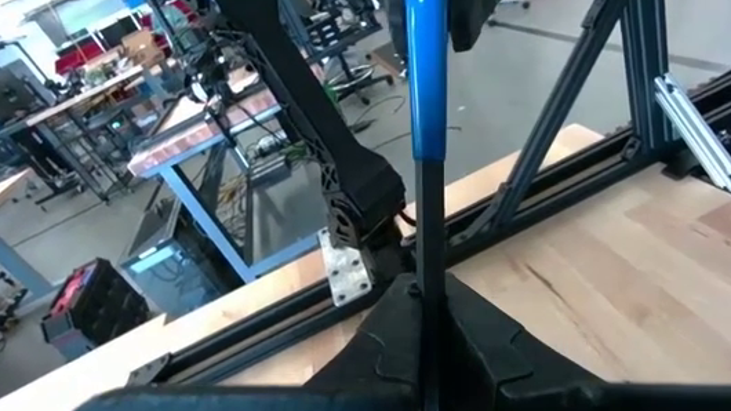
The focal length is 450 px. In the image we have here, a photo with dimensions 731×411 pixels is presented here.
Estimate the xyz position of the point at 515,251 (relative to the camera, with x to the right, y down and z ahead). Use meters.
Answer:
(0.180, 0.056, 0.525)

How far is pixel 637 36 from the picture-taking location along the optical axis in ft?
1.539

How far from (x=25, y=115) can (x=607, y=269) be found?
17.888 ft

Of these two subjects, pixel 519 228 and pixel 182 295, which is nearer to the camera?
pixel 519 228

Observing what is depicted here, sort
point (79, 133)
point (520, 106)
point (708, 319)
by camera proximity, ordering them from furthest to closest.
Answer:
point (79, 133) → point (520, 106) → point (708, 319)

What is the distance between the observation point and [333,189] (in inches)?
19.33

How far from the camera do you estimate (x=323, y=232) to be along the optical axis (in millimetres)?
711

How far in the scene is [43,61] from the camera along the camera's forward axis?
15.218 ft

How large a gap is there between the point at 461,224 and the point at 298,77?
0.278 m

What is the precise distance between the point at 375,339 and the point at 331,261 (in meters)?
0.569

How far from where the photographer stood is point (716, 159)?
18.36 inches

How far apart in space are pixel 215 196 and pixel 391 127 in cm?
148.9

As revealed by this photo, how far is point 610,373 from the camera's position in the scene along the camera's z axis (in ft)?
1.173

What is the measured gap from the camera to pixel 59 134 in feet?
15.034

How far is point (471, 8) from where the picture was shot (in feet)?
0.325

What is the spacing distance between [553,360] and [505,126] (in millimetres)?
2704

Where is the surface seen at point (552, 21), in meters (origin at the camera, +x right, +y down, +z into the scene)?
(1.560, -1.534, 3.655)

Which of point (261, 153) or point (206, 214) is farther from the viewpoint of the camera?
point (261, 153)

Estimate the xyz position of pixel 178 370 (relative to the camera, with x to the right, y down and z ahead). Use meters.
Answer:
(-0.246, 0.219, 0.598)

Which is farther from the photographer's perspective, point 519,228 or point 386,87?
point 386,87

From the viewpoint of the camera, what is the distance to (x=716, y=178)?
1.539 feet

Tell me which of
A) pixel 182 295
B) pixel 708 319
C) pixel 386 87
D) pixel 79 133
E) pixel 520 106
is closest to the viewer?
pixel 708 319

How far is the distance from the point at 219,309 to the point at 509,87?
280.5 cm
